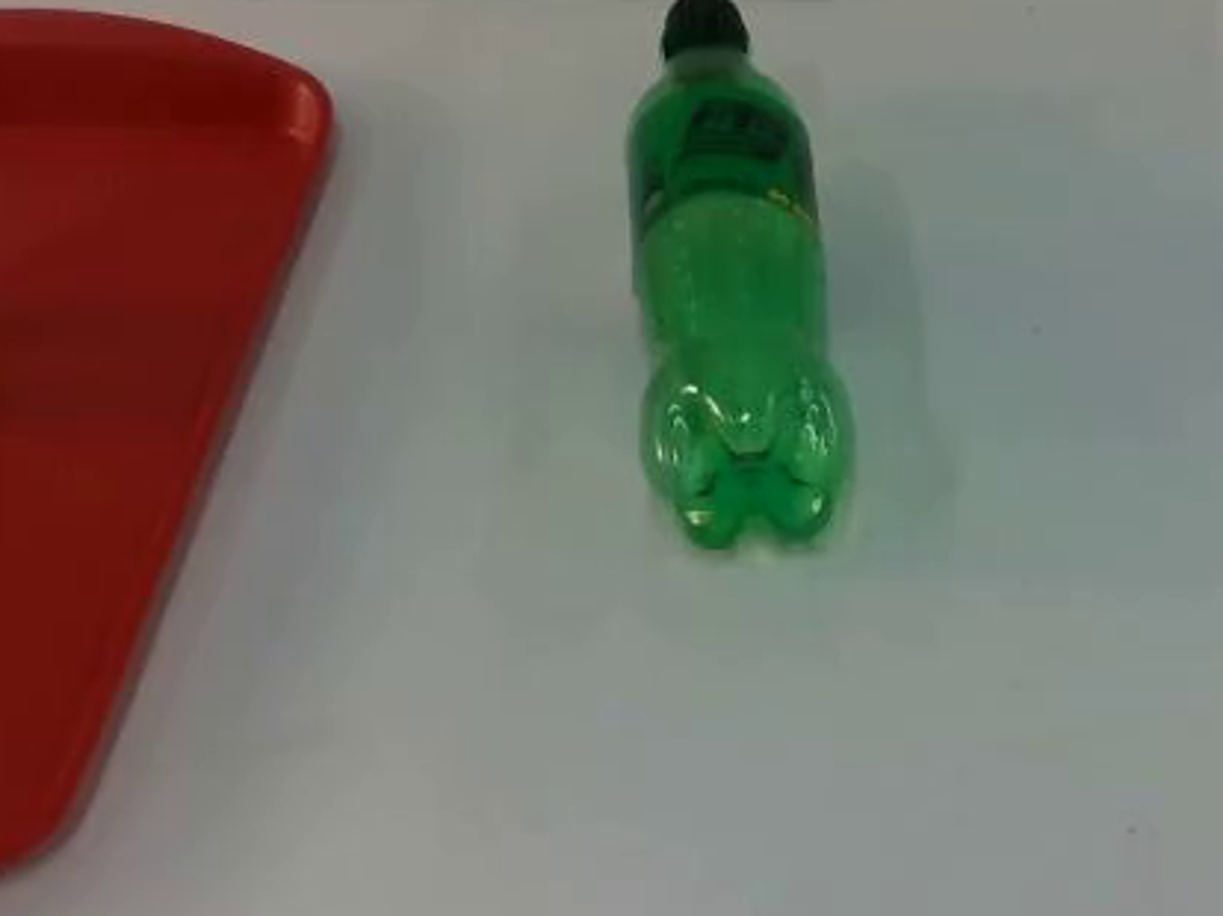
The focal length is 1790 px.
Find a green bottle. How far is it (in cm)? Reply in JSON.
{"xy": [745, 406], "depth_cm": 49.9}
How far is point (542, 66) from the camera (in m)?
0.694
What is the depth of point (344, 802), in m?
0.475
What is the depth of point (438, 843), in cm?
46.4
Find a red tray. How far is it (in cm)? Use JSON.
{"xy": [101, 175], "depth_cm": 65.4}
